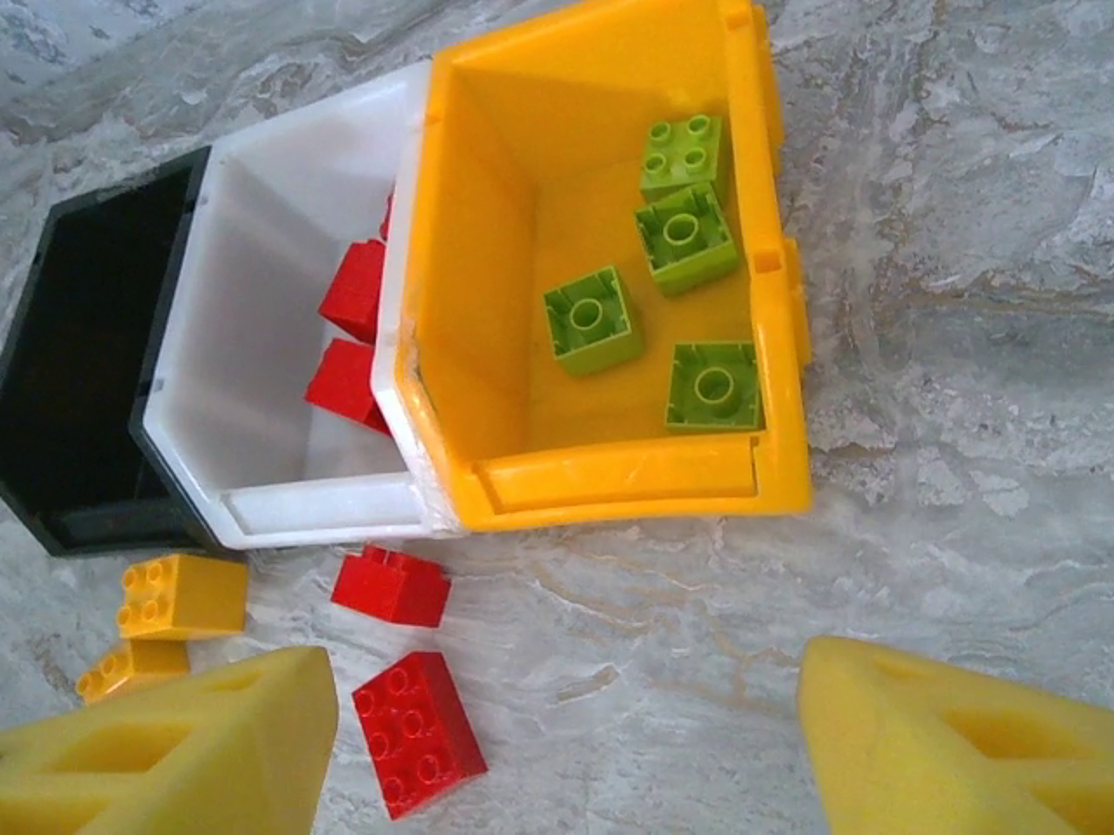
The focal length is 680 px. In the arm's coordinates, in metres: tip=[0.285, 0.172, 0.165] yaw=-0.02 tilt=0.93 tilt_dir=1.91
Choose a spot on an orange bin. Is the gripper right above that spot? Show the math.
Orange bin: at (610, 487)
Where the gripper would land: (766, 690)
Gap right in the image ≈ -0.034 m
Gap up in the image ≈ 0.062 m
Image right, in the arm's axes = (cos(yaw), sin(yaw)) = (cos(-0.02), sin(-0.02)) = (1.000, -0.020)
Image up, in the arm's axes = (-sin(yaw), cos(yaw)) = (0.020, 1.000)
Move = gap right × image right + gap up × image up = -0.034 × (1.000, -0.020) + 0.062 × (0.020, 1.000) = (-0.033, 0.063) m
Goal = tip + move = (0.285, 0.172) + (-0.033, 0.063) = (0.252, 0.235) m
Length of the move = √((-0.033)² + 0.063²) = 0.071 m
Lined up (within 0.02 m)? 0.071 ≥ 0.02, so no
